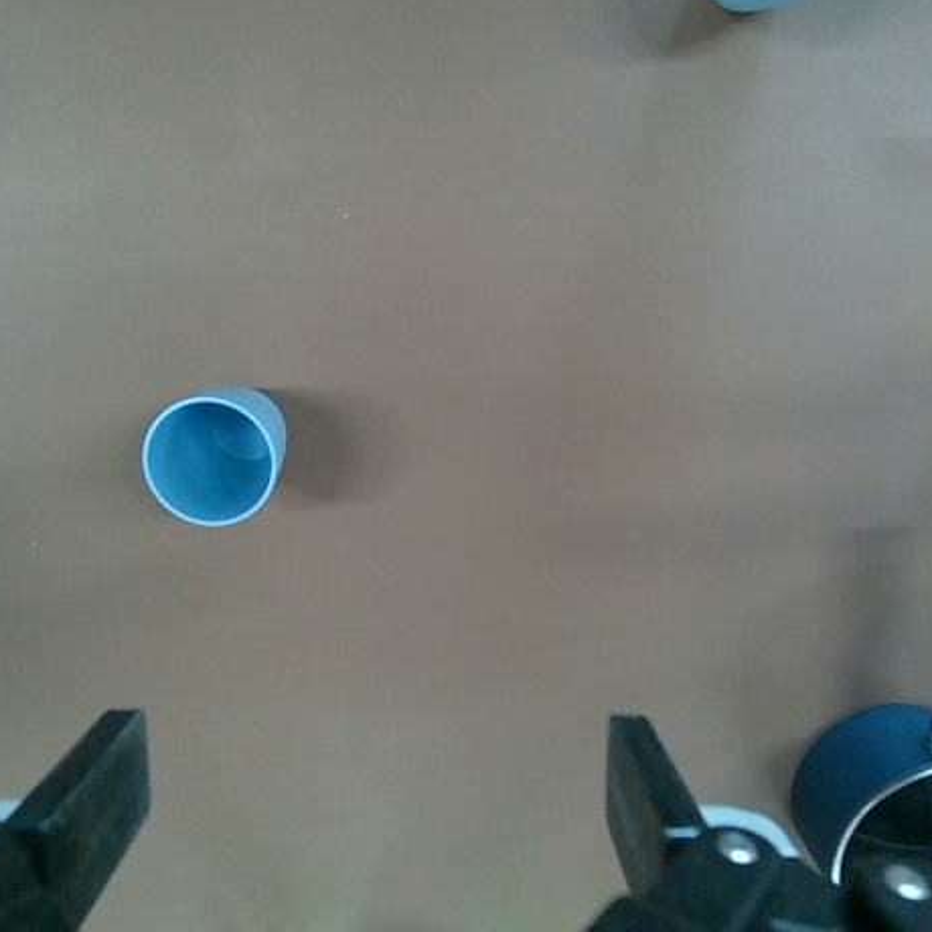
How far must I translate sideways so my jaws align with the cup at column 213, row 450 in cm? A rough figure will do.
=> Left by 14 centimetres
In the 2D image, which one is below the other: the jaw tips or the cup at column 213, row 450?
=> The jaw tips
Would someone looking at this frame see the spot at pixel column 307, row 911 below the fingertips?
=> Yes
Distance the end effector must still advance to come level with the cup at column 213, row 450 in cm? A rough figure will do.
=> Around 39 centimetres
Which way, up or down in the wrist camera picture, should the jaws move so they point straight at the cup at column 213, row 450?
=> Up
